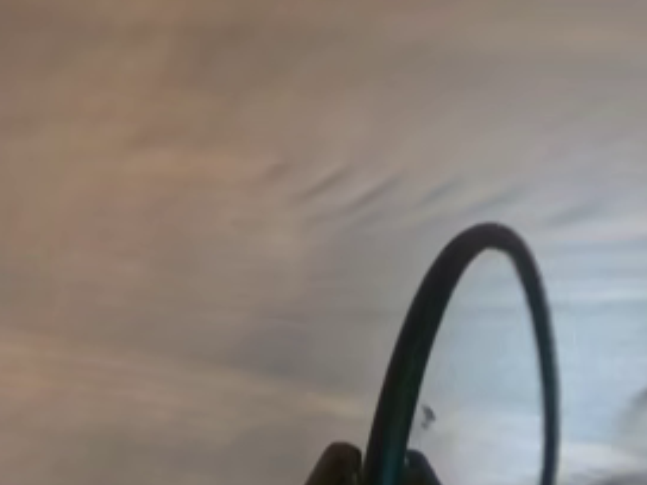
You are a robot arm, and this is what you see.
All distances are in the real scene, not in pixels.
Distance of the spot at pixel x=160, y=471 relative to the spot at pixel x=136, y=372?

0.054 m

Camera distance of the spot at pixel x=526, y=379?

0.408 m

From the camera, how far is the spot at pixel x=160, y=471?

0.420 m

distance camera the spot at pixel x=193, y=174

0.452 m

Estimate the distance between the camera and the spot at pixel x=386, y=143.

0.443 m

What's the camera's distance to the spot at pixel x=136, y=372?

0.432 m

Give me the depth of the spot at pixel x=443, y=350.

0.414 m

